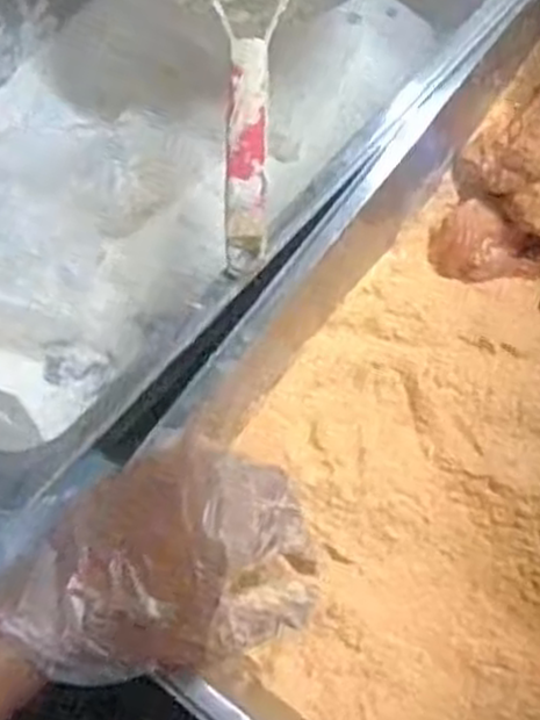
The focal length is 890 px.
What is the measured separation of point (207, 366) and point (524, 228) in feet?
0.858

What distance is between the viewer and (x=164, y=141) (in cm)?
67.6

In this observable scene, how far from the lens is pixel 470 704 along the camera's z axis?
57.4cm

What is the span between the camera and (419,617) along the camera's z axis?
0.592 metres

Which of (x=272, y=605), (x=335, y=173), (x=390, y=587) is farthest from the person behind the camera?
(x=390, y=587)

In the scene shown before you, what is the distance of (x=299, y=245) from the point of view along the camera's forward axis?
1.733 ft

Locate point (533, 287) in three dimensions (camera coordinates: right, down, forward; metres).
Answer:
(0.193, -0.053, 0.640)

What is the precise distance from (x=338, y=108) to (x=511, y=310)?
212mm

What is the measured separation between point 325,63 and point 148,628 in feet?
1.513

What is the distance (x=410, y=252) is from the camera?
25.92 inches

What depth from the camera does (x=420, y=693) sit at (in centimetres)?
57.5

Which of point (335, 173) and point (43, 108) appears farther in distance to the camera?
point (43, 108)

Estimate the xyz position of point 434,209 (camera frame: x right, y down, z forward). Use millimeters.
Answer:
(125, -114, 661)

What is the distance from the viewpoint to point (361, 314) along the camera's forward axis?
0.636m

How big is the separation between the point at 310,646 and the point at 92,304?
27.8 centimetres

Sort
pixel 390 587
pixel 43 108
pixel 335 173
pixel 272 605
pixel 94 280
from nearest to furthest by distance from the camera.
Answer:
pixel 272 605
pixel 335 173
pixel 390 587
pixel 94 280
pixel 43 108

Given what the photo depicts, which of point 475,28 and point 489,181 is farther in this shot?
point 489,181

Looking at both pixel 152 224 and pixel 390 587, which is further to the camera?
pixel 152 224

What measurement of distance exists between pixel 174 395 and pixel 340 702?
0.211 m

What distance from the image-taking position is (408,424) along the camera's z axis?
619 mm

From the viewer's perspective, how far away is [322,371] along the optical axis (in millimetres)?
621

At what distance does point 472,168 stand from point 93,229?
11.24 inches

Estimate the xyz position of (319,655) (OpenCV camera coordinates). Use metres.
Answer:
(0.032, 0.179, 0.577)
